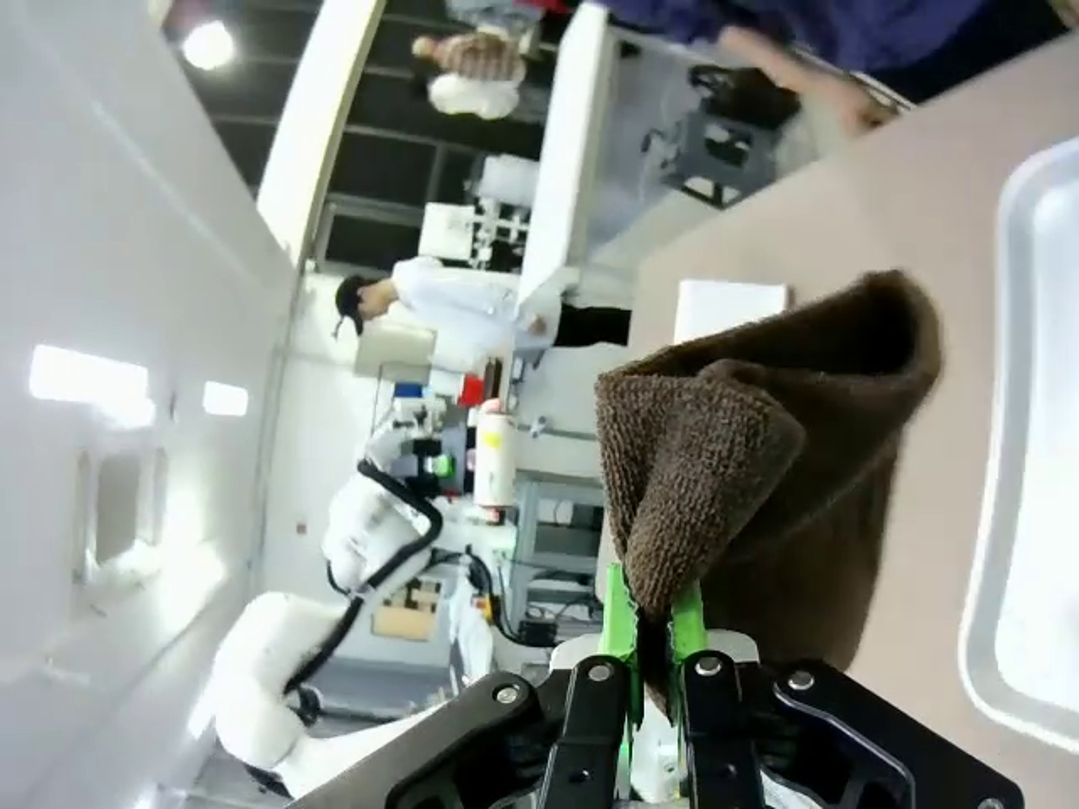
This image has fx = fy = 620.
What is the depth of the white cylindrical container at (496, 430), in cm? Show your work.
True size ≈ 10.1 cm
Edges: (494, 413), (494, 506)
Size in the image = 506 − 413 = 93 px
Distance from the camera = focal length × true size / size in the image = 620 × 10.1 / 93 = 67.3 cm
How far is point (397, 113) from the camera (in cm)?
520.9
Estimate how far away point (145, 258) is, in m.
2.455
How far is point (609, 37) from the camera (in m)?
1.610
